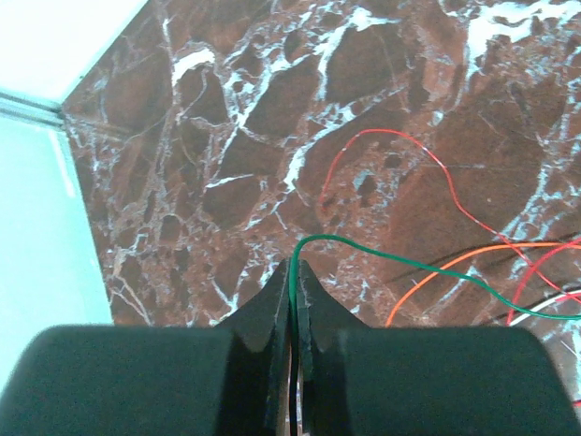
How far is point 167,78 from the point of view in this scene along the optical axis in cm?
41.1

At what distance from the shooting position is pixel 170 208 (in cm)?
39.6

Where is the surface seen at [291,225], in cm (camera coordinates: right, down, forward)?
(0.1, 0.7, 31.6)

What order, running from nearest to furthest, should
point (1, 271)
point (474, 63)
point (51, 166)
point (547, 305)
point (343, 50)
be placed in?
1. point (547, 305)
2. point (474, 63)
3. point (343, 50)
4. point (1, 271)
5. point (51, 166)

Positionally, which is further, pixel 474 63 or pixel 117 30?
pixel 117 30

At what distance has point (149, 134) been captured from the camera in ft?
1.382

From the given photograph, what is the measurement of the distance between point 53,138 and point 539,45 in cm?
61.6

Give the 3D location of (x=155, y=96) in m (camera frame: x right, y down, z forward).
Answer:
(-0.154, -0.139, 0.419)

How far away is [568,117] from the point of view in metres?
0.218

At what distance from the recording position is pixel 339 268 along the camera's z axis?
291 millimetres

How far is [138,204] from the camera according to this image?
0.423 metres

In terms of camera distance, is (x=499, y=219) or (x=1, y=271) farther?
(x=1, y=271)

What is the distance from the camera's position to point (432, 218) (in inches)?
10.08

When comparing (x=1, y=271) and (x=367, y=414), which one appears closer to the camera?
(x=367, y=414)

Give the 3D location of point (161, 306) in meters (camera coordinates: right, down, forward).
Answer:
(-0.139, 0.095, 0.395)

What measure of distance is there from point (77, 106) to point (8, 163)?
117 mm

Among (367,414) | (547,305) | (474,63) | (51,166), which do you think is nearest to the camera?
(367,414)

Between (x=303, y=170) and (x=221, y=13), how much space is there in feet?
0.647

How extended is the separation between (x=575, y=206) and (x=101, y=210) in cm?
47.8

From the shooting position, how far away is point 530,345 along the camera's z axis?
0.038 metres

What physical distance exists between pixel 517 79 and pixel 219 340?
0.269 m

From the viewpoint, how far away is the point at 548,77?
22.5 cm

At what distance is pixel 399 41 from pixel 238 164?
0.569ft
